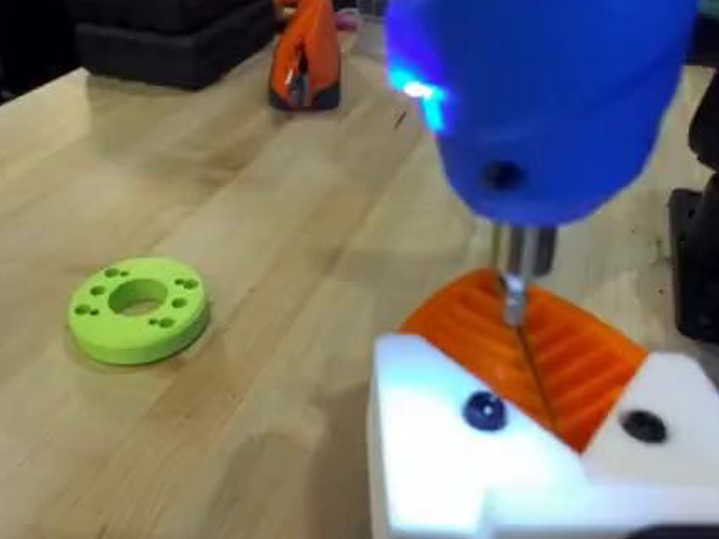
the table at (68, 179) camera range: 555 mm.
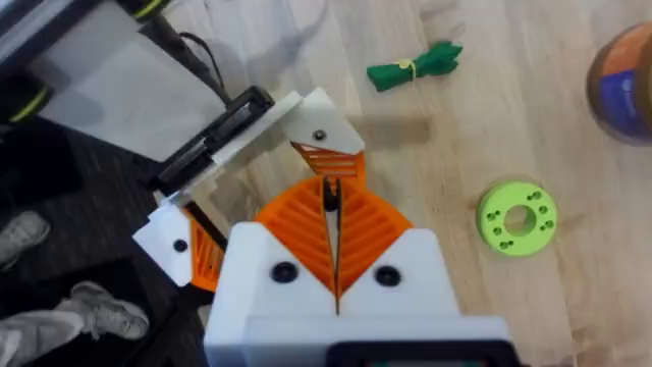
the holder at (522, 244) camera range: 435 mm.
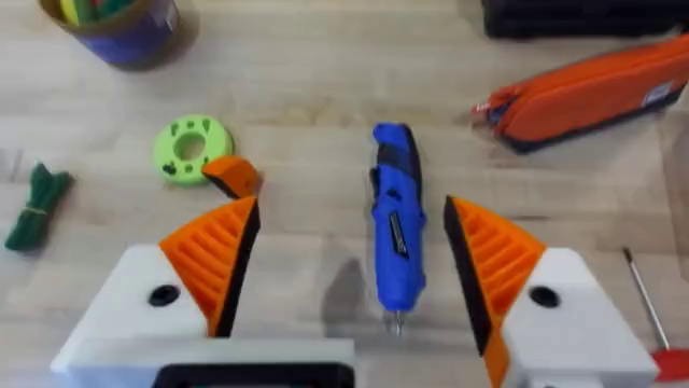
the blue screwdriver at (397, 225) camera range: 387 mm.
